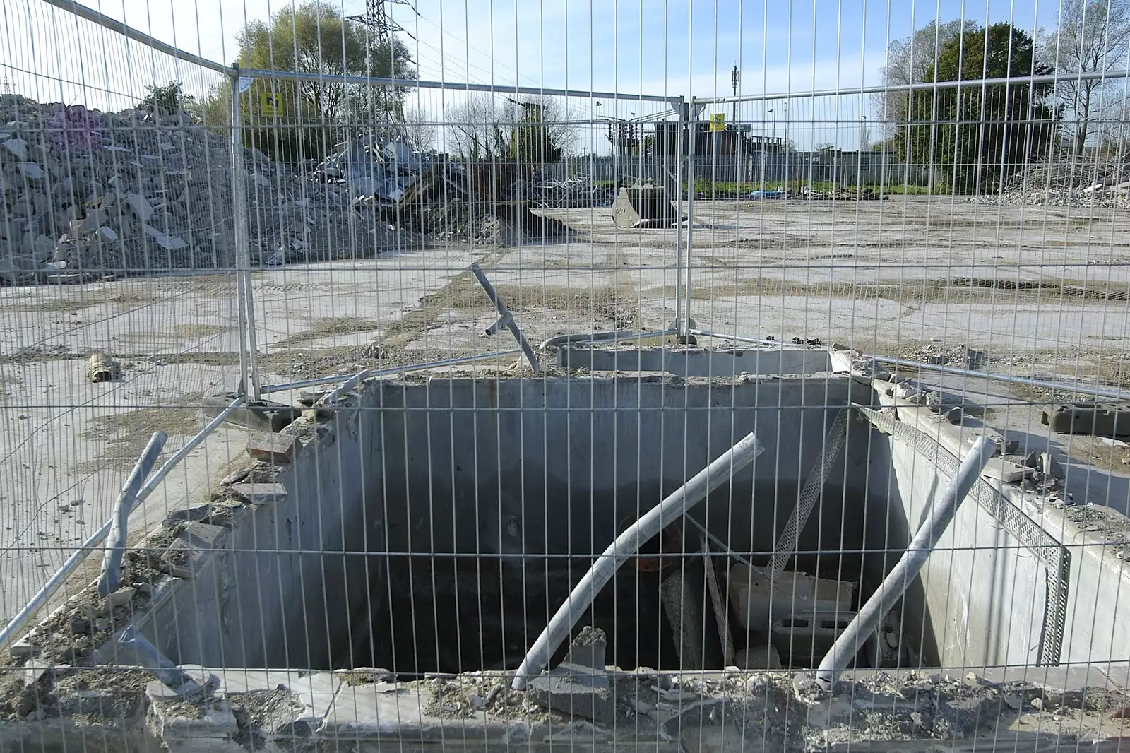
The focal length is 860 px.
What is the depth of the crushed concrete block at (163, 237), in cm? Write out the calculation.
Opposite edges: (144, 227), (187, 245)
Physical size ≈ 30.7 cm
Size in the image = √((187 - 144)² + (245 - 227)²) = 47 px
Distance from the camera = focal length · physical size / size in the image = 860 · 30.7 / 47 = 561.7 cm
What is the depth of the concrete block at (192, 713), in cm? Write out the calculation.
Opposite edges: (147, 719), (235, 718)
Physical size ≈ 28.8 cm
Size in the image = √((235 - 147)² + (719 - 718)²) = 88 px
Distance from the camera = focal length · physical size / size in the image = 860 · 28.8 / 88 = 281.5 cm
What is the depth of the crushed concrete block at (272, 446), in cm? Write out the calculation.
Opposite edges: (248, 445), (294, 451)
Physical size ≈ 26.4 cm
Size in the image = √((294 - 248)² + (451 - 445)²) = 46 px
Distance from the camera = focal length · physical size / size in the image = 860 · 26.4 / 46 = 493.6 cm
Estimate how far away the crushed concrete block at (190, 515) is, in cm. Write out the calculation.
Opposite edges: (165, 518), (211, 510)
Physical size ≈ 22.2 cm
Size in the image = √((211 - 165)² + (518 - 510)²) = 47 px
Distance from the camera = focal length · physical size / size in the image = 860 · 22.2 / 47 = 406.2 cm
